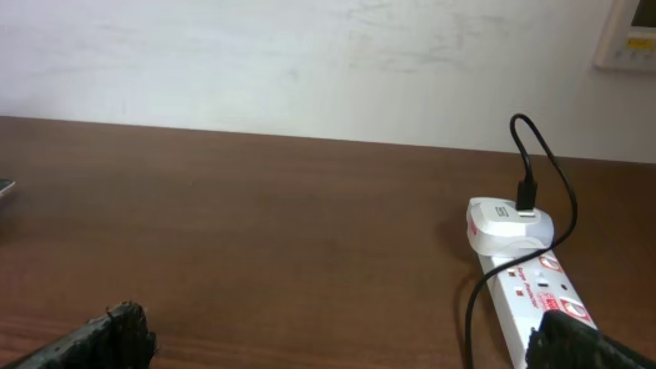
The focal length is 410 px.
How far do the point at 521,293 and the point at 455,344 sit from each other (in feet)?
0.22

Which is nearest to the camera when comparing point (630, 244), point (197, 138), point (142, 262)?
point (142, 262)

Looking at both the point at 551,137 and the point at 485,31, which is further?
the point at 551,137

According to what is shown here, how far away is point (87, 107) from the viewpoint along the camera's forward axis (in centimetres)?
64.4

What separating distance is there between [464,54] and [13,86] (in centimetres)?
68.1

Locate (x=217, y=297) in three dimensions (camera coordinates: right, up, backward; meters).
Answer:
(-0.090, -0.092, -0.336)

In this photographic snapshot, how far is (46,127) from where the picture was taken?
0.63 metres

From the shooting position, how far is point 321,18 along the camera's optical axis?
0.55 metres

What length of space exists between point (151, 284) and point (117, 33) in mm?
410

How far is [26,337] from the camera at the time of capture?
29.9 centimetres

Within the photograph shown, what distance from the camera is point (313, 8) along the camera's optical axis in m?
0.54

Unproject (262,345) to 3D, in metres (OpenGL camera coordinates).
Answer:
(-0.047, -0.116, -0.295)

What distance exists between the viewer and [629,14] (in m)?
0.49

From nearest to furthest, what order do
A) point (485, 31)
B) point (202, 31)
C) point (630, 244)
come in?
point (630, 244)
point (485, 31)
point (202, 31)

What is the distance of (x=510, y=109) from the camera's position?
0.58 m

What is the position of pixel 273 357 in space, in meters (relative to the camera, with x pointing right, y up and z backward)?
(-0.038, -0.122, -0.288)

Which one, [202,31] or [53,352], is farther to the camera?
[202,31]

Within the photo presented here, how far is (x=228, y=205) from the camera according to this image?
1.504 ft

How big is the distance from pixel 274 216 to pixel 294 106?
0.23 meters

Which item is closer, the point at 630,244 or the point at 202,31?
the point at 630,244

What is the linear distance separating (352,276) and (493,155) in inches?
14.04

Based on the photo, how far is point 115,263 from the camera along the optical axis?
369mm

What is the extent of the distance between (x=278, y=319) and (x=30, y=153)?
0.45 meters
